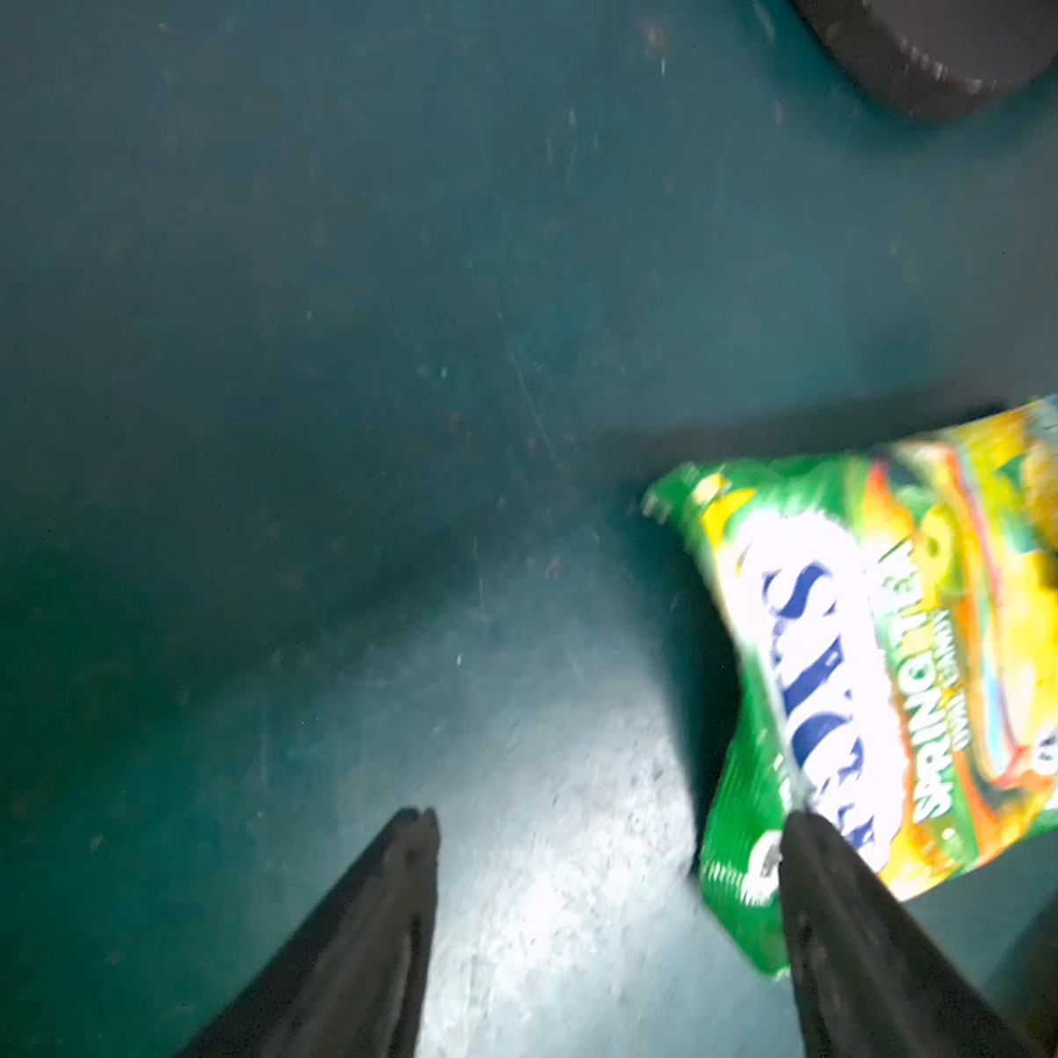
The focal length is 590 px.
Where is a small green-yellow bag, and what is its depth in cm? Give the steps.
Pixel: (898, 659)
Opposite edges: (848, 452), (929, 890)
Apparent size = √((929 − 848)² + (890 − 452)²) = 445 px
Actual size ≈ 10.8 cm
Distance from the camera = focal length × actual size / apparent size = 590 × 10.8 / 445 = 14.3 cm
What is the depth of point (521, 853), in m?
0.142
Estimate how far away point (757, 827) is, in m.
0.140
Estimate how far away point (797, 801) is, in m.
0.136
